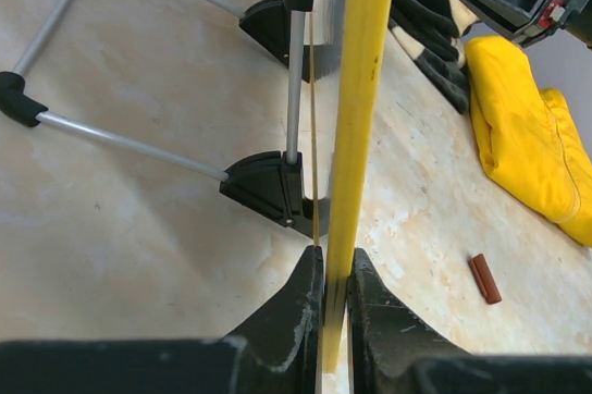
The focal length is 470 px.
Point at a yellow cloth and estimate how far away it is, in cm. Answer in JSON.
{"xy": [534, 160], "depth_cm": 54.6}
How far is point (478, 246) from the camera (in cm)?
41.7
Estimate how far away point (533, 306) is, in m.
0.432
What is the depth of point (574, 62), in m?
0.767
